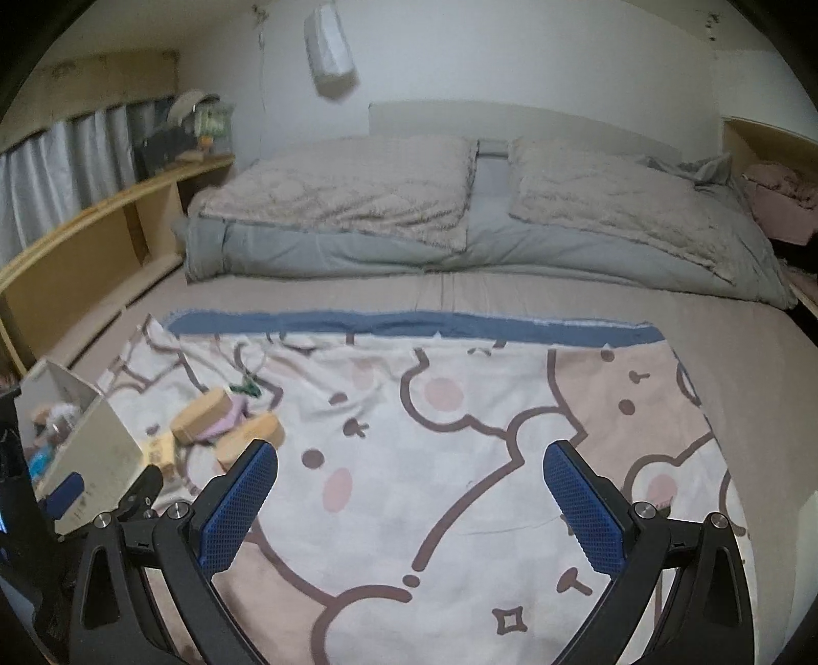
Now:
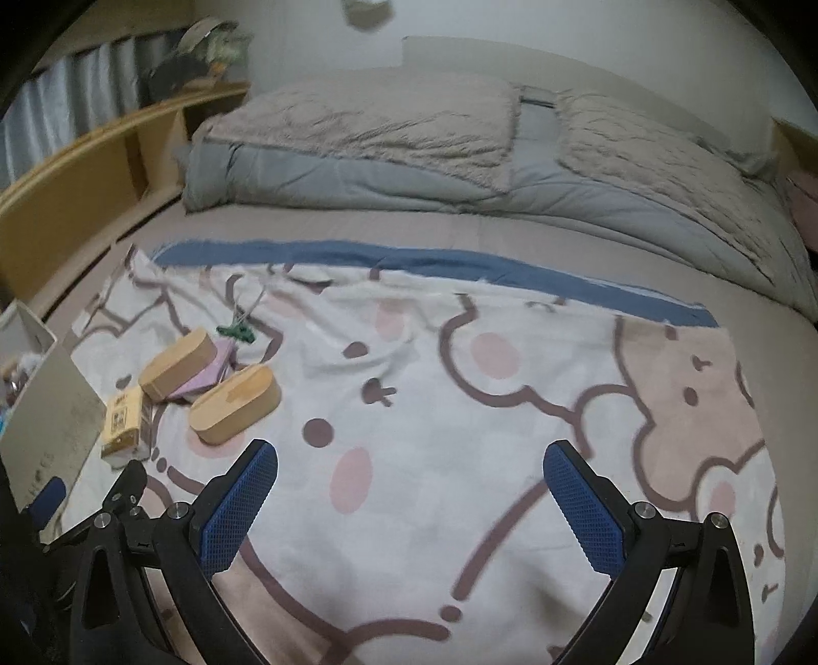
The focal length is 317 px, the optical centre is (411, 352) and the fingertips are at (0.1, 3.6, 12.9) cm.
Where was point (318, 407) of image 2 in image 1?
[312, 441]
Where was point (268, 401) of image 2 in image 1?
[275, 439]
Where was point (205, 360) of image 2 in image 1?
[224, 411]
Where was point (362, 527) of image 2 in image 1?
[346, 523]
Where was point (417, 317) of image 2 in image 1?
[383, 370]
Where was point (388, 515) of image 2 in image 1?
[365, 514]
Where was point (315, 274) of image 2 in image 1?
[304, 341]
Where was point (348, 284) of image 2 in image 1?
[330, 349]
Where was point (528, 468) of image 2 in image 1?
[470, 475]
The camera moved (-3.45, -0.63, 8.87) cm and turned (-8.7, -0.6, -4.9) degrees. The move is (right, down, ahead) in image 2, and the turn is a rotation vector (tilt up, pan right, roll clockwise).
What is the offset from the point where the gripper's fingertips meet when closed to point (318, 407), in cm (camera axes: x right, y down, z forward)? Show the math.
Match in image 1: (312, 441)
Lens distortion: too large to triangulate
Depth ≈ 24.2 cm
Right of the camera ≈ -7.4 cm
Down from the camera ≈ 4.4 cm
From the fingertips = (right, down, depth) − fingertips = (-7.4, 4.4, 24.2) − (0.1, 3.6, 12.9) = (-7.5, 0.8, 11.3) cm
Between the fingers? no
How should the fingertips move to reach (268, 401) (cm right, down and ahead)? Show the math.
Match in image 1: (275, 439)
Lens distortion: too large to triangulate
Depth ≈ 23.5 cm
Right of the camera ≈ -11.5 cm
Down from the camera ≈ 4.0 cm
From the fingertips = (right, down, depth) − fingertips = (-11.5, 4.0, 23.5) − (0.1, 3.6, 12.9) = (-11.6, 0.4, 10.6) cm
Between the fingers? no
